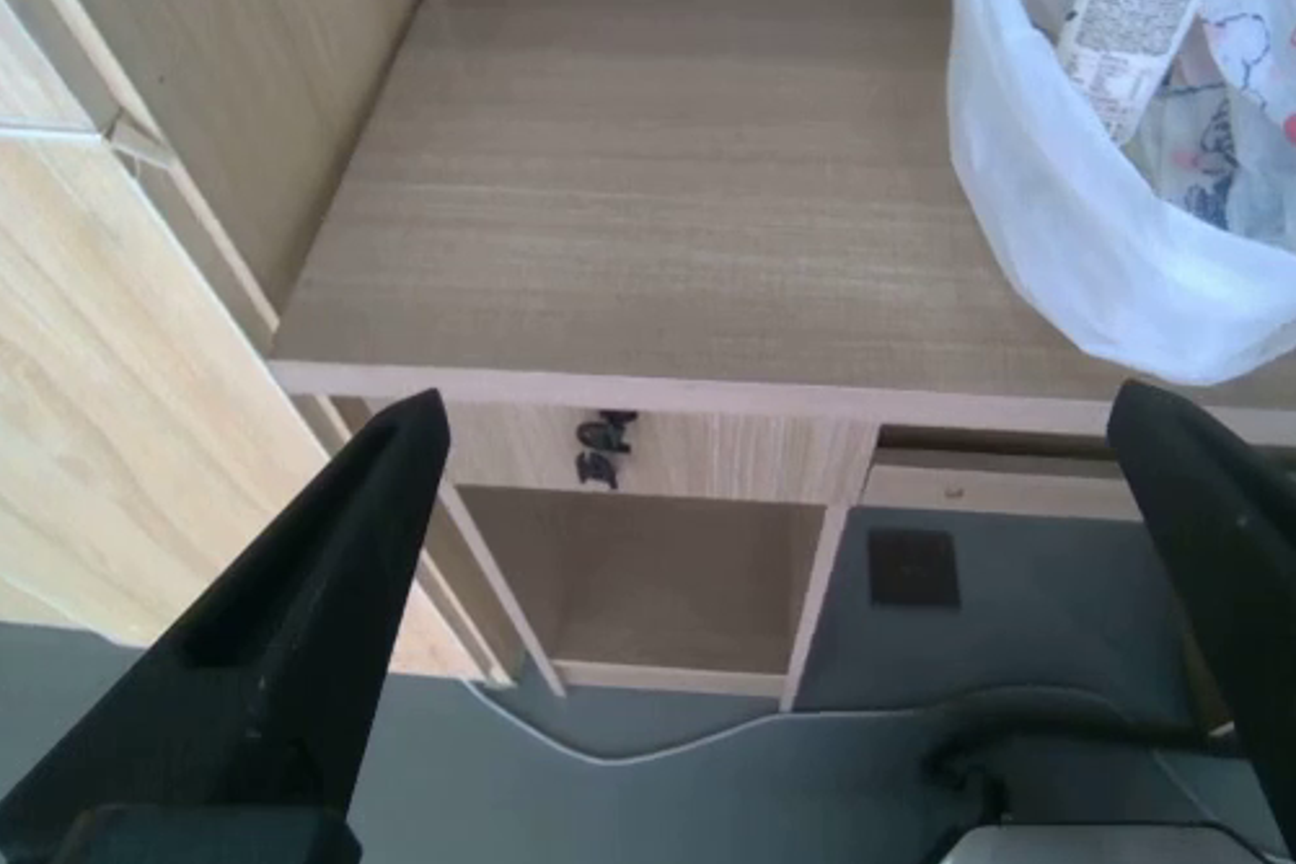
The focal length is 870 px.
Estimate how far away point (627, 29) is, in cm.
57.0
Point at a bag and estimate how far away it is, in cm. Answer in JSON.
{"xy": [1175, 241], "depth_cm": 33.5}
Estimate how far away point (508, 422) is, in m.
0.477
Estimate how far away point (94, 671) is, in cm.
108.3
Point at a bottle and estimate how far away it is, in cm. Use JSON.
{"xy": [1129, 19], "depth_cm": 42.0}
